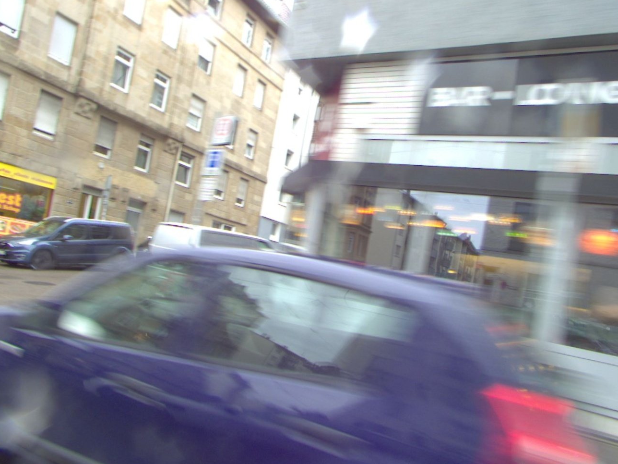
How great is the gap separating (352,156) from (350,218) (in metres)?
0.99

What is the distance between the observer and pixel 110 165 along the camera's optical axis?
2252 centimetres

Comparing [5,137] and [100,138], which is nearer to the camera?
[5,137]

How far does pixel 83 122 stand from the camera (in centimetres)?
2107

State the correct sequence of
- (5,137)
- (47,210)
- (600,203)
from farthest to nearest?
1. (47,210)
2. (5,137)
3. (600,203)

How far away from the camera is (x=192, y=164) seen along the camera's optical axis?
2749 cm

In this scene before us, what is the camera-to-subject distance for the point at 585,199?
17.8 feet

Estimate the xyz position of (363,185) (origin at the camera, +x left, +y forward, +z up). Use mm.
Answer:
(-756, 6717, 621)

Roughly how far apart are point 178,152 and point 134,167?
10.3 feet

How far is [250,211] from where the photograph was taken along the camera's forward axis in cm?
3247

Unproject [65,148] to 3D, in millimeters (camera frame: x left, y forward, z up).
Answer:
(10553, 20469, 3481)

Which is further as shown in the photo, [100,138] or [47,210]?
[100,138]

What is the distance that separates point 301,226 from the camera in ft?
85.2

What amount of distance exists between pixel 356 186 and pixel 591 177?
9.36 feet

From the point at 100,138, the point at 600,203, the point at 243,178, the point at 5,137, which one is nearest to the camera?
the point at 600,203

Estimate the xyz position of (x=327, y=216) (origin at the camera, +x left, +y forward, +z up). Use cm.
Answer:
(-28, 732, 23)

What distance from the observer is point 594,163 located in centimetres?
569

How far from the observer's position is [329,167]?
6.82 meters

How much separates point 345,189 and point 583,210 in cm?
311

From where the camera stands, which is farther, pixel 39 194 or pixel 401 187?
pixel 39 194

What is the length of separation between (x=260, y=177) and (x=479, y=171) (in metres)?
27.7

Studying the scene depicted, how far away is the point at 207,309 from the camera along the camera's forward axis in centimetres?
375

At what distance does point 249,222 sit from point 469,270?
17244 mm
